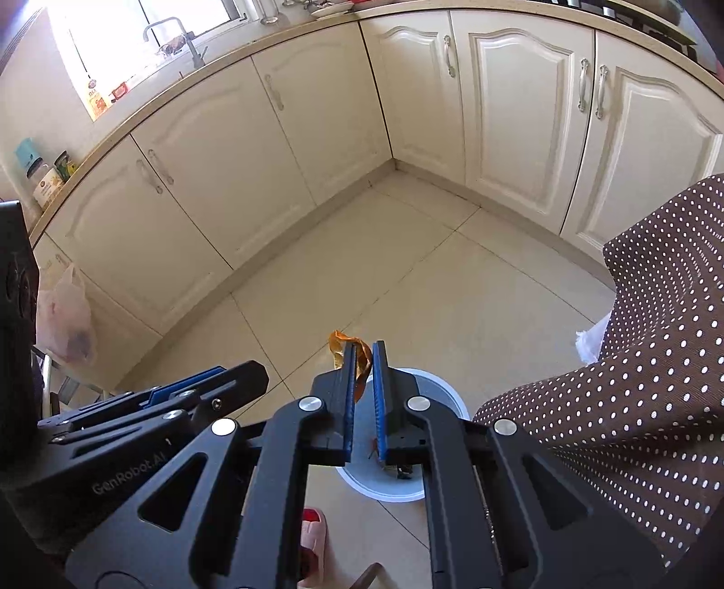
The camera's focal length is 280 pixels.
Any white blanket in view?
nope

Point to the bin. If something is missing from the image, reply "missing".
[450, 397]

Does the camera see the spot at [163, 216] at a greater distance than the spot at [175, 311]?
nope

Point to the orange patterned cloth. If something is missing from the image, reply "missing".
missing

